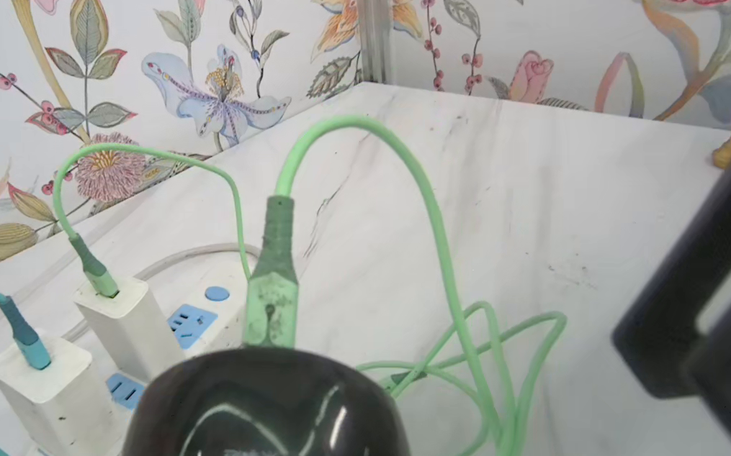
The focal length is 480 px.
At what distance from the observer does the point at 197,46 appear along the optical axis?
604 mm

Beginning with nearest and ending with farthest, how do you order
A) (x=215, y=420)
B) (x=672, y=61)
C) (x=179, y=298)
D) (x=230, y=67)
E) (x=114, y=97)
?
(x=215, y=420) < (x=179, y=298) < (x=114, y=97) < (x=672, y=61) < (x=230, y=67)

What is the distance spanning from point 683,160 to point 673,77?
16.8cm

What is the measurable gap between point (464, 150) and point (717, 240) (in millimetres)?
446

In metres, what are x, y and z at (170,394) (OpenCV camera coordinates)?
(-0.032, 0.025, 0.073)

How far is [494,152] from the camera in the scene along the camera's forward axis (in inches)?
21.01

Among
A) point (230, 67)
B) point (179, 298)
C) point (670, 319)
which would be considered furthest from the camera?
point (230, 67)

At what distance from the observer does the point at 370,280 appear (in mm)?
380

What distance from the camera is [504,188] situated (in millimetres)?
474

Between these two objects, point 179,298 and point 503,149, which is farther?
point 503,149

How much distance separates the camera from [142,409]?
0.247 ft

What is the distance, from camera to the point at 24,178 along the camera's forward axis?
18.88 inches

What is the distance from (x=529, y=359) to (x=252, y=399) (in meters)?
0.266

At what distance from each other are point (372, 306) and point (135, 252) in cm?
24.3

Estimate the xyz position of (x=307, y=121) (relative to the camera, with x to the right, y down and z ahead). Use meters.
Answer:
(-0.088, -0.140, 0.679)

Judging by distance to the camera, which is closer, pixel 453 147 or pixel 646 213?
pixel 646 213

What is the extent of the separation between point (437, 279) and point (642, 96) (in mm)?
405

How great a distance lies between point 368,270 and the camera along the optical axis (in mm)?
390

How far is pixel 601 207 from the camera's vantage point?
0.435 m

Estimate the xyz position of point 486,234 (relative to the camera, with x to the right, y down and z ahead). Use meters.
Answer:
(0.091, 0.005, 0.417)

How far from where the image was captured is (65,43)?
1.581 feet

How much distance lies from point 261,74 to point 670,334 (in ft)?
2.173

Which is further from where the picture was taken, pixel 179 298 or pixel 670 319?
pixel 179 298
